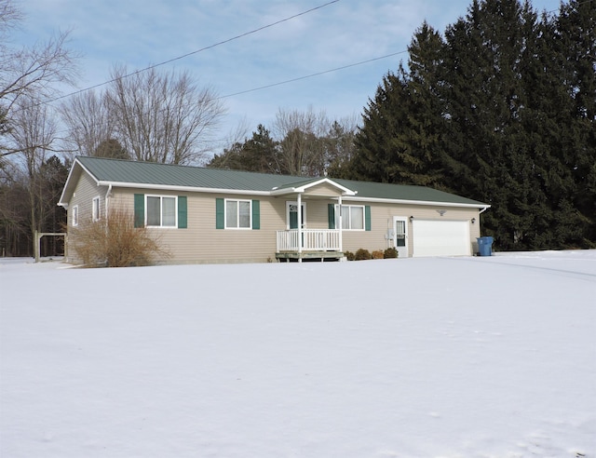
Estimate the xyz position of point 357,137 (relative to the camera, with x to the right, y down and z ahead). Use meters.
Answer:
(4.47, -6.94, 37.78)

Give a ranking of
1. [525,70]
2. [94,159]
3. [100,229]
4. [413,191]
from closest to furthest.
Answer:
[100,229] < [94,159] < [413,191] < [525,70]

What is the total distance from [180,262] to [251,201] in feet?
12.0

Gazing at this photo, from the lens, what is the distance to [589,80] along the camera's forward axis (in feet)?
91.9

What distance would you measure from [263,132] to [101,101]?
14.0m

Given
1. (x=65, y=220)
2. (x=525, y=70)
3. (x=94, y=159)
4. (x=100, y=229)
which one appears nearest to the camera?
(x=100, y=229)

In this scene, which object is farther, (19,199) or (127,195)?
(19,199)

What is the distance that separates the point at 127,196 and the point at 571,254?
1910 cm

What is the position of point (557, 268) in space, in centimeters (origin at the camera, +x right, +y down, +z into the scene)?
(725, 111, 1398)

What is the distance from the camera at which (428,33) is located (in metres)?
36.5

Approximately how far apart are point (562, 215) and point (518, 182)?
9.78 ft

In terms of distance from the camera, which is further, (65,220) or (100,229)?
(65,220)

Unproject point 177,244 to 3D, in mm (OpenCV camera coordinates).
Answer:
(-4284, 546, 17750)

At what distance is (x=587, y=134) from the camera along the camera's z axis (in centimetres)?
2742

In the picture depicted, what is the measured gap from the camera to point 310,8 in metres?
17.0

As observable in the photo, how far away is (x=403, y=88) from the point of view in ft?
122

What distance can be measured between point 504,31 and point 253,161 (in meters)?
21.1

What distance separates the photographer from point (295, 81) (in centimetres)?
2533

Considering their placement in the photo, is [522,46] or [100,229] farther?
[522,46]

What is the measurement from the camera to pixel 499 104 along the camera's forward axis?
30.9 m

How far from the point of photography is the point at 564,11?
30.2 m

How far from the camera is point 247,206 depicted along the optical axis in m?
19.5

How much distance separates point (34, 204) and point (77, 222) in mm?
20399
